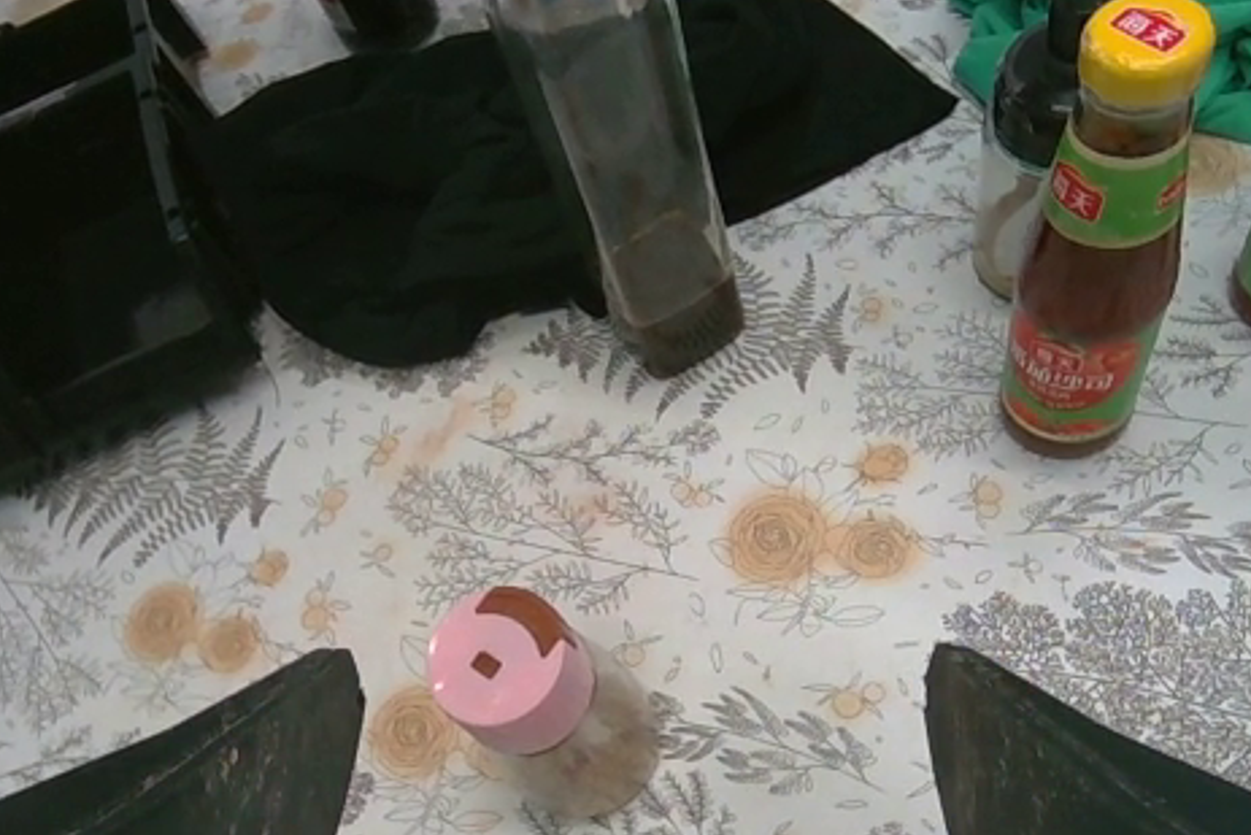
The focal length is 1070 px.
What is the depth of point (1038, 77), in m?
0.379
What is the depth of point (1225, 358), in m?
0.438
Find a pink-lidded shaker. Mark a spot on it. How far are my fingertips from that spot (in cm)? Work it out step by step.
Where the fingertips would meet: pixel (639, 670), depth ≈ 14.9 cm
Pink-lidded shaker: pixel (549, 703), depth ≈ 32.9 cm
Forward = object depth - fingertip depth = 32.9 - 14.9 = 18.0 cm
Right of the fingertips ≈ -2.9 cm
Down from the fingertips ≈ 3.4 cm
Total distance = √(forward² + right² + down²) = √(18.0² + (-2.9)² + 3.4²) = 18.5 cm
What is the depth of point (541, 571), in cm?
46.5
